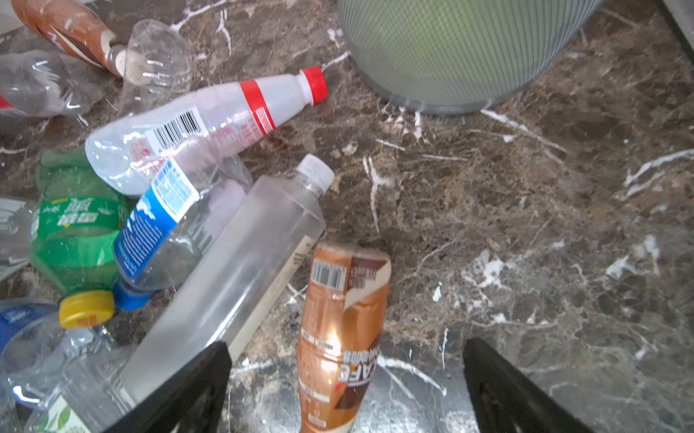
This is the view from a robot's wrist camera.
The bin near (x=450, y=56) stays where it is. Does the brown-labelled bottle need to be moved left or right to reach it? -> Right
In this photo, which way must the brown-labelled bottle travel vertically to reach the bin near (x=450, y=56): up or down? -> Up
